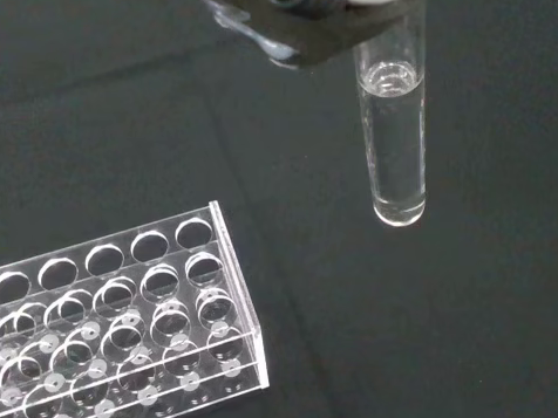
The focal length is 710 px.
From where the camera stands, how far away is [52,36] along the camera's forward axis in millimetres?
569

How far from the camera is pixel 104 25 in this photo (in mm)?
577

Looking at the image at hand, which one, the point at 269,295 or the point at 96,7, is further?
the point at 96,7

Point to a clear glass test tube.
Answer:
[394,150]

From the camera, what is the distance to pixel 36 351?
0.411m

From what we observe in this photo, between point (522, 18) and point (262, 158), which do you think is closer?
point (262, 158)

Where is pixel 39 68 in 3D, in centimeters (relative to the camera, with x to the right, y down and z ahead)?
(-18.4, -10.8, 54.9)

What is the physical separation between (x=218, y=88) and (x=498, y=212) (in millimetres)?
220

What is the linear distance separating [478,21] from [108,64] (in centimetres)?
29.5

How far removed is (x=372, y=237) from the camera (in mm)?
458

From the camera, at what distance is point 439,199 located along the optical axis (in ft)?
1.554

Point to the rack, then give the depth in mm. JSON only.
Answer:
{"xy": [73, 344], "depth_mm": 414}

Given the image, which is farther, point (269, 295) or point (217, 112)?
point (217, 112)

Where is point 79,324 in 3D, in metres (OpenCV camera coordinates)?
(-0.117, 0.068, 0.421)

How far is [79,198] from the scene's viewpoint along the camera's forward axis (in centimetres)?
47.7

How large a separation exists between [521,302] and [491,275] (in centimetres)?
2.3

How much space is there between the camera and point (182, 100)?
529 millimetres

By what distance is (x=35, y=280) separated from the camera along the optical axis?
1.442ft

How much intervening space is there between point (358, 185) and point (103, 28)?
25.2 centimetres
